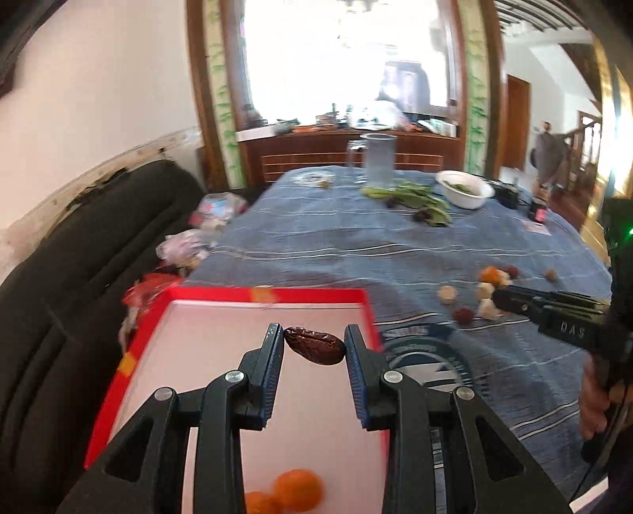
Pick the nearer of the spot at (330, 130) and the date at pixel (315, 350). The date at pixel (315, 350) is closest.
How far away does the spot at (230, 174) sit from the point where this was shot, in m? Depth: 1.467 m.
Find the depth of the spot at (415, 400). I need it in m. 0.063 m, roughly.
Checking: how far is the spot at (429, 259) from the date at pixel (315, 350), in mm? ~296 mm
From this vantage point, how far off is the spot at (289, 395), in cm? I'd estimate 19.6 cm.
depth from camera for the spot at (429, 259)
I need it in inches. The spot at (429, 259) sits about 13.5 in away.
